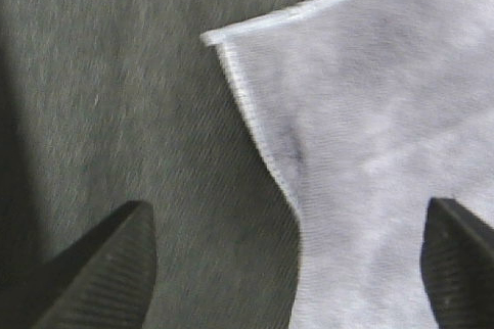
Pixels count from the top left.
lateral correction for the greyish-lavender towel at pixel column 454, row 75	right
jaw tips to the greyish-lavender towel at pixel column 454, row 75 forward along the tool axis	4.2 in
